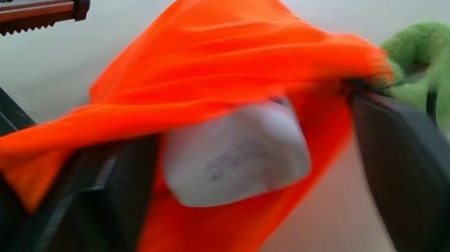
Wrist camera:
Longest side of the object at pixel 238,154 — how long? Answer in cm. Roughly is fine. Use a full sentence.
Judging from the image, the object at pixel 238,154 is about 4 cm long.
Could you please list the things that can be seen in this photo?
Orange cloth, white item with faint markings, dark gripper fingers, fuzzy green object, reddish-brown and black toothed object, pale surface
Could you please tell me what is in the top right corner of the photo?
It is part of a fuzzy green object, possibly a soft toy.
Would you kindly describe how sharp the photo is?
The photo is rather blurry, so fine details are hard to make out.
